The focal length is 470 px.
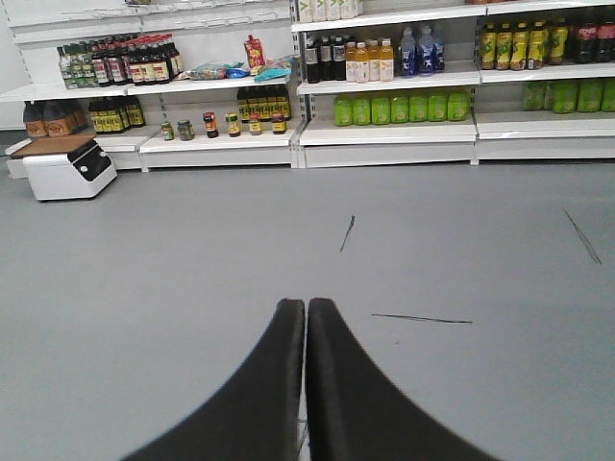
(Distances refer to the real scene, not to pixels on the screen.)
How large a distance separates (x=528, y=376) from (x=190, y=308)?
1.051m

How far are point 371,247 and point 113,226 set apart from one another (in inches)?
48.46

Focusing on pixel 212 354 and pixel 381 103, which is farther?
pixel 381 103

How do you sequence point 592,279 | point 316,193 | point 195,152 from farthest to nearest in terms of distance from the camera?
point 195,152 → point 316,193 → point 592,279

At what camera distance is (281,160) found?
2630 millimetres

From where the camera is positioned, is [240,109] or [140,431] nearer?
[140,431]

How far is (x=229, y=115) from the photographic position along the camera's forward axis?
2675mm

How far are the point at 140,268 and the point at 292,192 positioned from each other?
81.7cm

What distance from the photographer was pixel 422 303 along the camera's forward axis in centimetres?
152.6

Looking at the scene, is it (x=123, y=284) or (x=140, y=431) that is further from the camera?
(x=123, y=284)

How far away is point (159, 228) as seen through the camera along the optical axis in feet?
7.166

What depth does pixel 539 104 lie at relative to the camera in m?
2.521

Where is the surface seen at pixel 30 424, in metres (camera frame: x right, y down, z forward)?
(-0.726, 0.554, 1.271)

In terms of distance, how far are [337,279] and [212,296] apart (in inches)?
17.57

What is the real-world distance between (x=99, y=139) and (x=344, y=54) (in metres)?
1.593

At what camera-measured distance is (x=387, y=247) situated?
6.008 ft

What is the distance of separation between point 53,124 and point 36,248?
114.7cm

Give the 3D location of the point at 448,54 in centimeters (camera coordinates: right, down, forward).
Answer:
(76.4, -86.5, 255.2)

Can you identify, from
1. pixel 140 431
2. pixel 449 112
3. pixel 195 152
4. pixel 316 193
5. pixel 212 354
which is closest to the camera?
pixel 140 431

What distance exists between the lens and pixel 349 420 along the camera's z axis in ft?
0.221

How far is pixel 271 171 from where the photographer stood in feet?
8.595

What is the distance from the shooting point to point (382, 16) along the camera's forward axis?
2.262 m

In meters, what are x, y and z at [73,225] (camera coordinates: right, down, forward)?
(-1.116, 0.045, 2.315)
